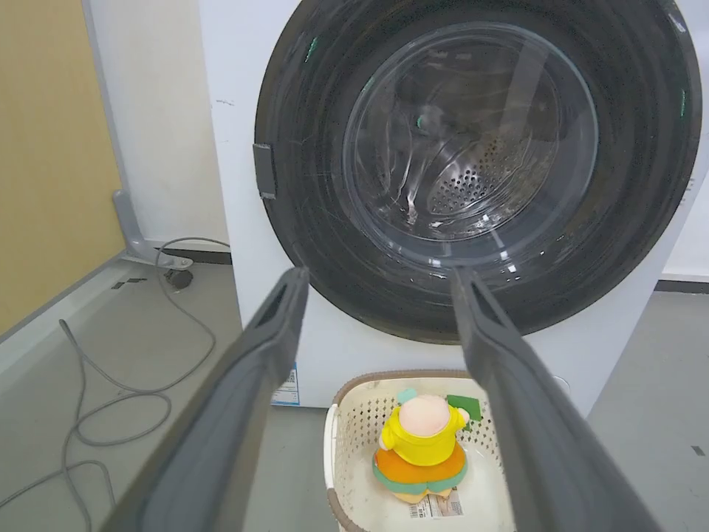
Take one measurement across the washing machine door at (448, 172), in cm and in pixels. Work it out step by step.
Real size ≈ 48.0 cm
Endpoints: (257, 172), (690, 172)
Size in the image = 690 − 257 = 433 px
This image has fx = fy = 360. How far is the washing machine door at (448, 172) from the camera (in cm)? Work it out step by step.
Distance from the camera = focal length × real size / size in the image = 360 × 48.0 / 433 = 39.9 cm
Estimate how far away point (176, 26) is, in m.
0.818
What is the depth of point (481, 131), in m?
0.462
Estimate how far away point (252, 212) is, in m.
0.466
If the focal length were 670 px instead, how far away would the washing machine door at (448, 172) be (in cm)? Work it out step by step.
Distance from the camera = focal length × real size / size in the image = 670 × 48.0 / 433 = 74.3 cm
